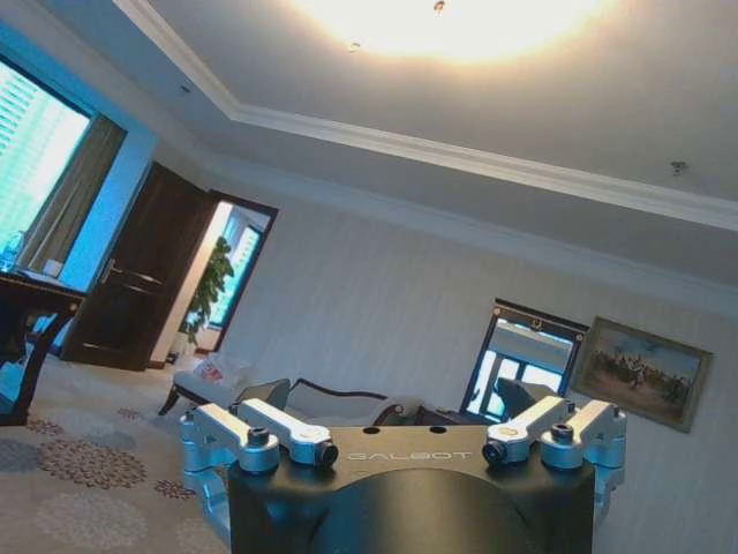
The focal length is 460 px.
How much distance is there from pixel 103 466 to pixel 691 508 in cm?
384.3

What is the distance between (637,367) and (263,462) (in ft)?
13.23

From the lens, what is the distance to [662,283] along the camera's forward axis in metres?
3.54

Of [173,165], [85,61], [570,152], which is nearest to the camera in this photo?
[570,152]

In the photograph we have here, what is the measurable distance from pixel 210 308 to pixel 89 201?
1612mm

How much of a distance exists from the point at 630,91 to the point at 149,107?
384.8 cm

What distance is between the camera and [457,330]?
12.727ft

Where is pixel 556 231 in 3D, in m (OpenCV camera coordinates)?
(1.478, -0.418, 3.600)

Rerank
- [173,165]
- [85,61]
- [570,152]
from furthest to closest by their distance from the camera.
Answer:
1. [173,165]
2. [85,61]
3. [570,152]

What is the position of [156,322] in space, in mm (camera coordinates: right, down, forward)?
(-2248, 405, 4763)

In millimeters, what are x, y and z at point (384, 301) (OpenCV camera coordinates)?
(129, 161, 4110)

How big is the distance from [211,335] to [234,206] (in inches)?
60.17

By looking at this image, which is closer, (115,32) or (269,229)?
(115,32)

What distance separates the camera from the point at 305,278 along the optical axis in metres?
4.38

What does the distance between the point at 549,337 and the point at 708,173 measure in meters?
1.66

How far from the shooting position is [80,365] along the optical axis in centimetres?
410.4

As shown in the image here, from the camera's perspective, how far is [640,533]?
320.4 centimetres

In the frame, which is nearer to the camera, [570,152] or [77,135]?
[570,152]

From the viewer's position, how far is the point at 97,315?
165.77 inches

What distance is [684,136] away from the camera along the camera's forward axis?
227.1 centimetres

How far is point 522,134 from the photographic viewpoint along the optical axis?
9.085 feet

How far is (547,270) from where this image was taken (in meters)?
3.80

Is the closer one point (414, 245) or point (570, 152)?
point (570, 152)
